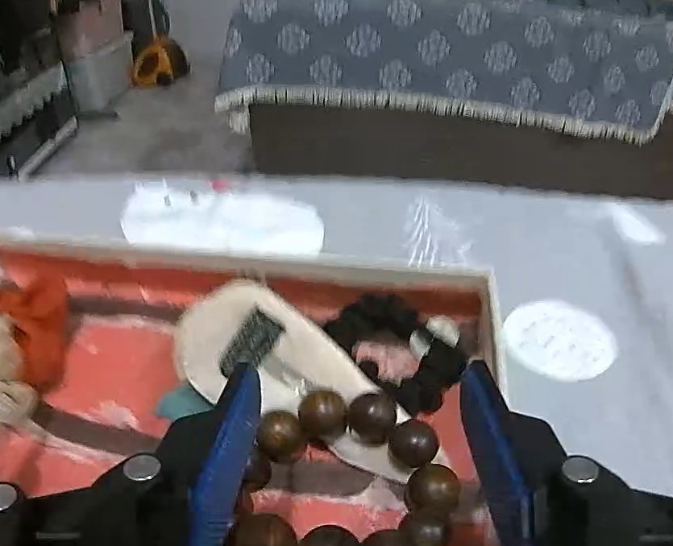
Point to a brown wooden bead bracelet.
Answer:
(355, 488)

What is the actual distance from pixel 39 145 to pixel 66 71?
533 mm

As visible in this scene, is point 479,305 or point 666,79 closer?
point 479,305

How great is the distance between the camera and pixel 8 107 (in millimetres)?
1724

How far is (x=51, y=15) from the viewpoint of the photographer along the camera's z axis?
171.7cm

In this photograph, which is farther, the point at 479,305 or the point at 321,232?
the point at 321,232

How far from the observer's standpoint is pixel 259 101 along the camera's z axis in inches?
50.31

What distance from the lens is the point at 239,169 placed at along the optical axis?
1.904 metres

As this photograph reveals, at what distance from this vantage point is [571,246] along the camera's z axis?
0.960 ft

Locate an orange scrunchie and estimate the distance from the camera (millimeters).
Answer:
(37, 323), 227 millimeters

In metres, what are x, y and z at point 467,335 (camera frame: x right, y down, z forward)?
(0.065, 0.032, 0.242)

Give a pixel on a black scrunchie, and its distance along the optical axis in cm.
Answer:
(404,329), 23.9 cm

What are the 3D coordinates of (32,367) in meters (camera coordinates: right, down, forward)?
(-0.152, 0.049, 0.213)

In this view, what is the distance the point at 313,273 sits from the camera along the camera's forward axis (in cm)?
25.3

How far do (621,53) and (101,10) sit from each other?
2582 millimetres

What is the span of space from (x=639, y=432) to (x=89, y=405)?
0.262 metres

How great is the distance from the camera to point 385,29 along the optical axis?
1.140m

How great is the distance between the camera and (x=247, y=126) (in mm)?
1324

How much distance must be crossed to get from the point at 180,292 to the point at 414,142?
1151 mm
